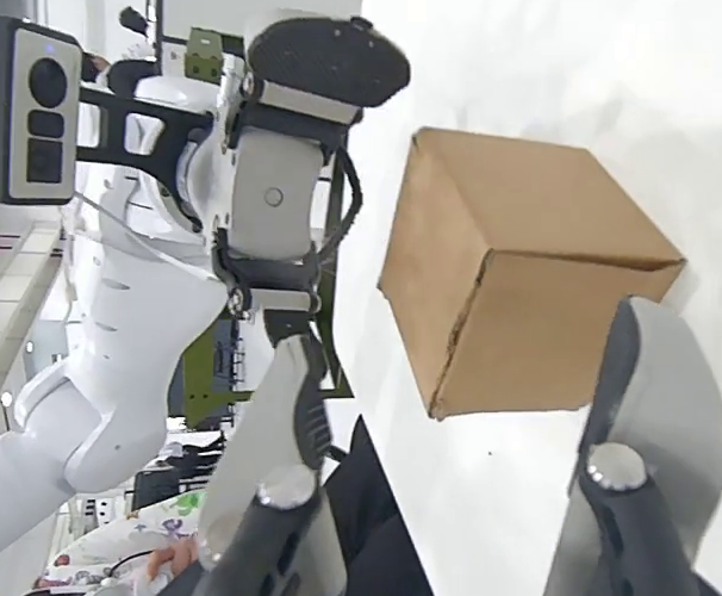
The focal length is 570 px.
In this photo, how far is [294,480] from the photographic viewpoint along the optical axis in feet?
0.307

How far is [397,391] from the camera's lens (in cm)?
51.8

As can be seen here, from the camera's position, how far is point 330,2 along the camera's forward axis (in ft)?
5.020

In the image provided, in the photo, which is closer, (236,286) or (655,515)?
(655,515)

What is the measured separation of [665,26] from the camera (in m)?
0.197

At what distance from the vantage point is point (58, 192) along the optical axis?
0.258 m

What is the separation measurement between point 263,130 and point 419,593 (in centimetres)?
66.2

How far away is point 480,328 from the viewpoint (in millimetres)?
190

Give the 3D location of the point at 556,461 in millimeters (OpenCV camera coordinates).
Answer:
(96, 81, 270)

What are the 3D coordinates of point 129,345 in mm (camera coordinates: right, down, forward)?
(-183, 36, 485)

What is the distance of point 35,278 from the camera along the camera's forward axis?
6482 millimetres

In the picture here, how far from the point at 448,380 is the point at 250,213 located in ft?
0.390

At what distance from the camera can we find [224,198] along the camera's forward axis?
0.884 ft

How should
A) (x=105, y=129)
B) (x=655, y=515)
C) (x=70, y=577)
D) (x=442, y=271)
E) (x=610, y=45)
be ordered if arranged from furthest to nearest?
(x=70, y=577) → (x=105, y=129) → (x=610, y=45) → (x=442, y=271) → (x=655, y=515)

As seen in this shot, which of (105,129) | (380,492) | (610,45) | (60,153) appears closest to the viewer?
(610,45)

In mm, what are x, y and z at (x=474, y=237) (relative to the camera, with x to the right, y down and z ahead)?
(35, -20, 180)

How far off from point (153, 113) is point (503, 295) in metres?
0.213

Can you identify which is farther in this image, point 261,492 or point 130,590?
point 130,590

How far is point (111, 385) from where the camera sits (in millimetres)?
507

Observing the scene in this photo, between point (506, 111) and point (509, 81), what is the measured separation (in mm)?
16

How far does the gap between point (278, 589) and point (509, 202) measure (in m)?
0.152

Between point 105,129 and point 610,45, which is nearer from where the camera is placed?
point 610,45

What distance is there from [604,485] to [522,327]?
0.387ft
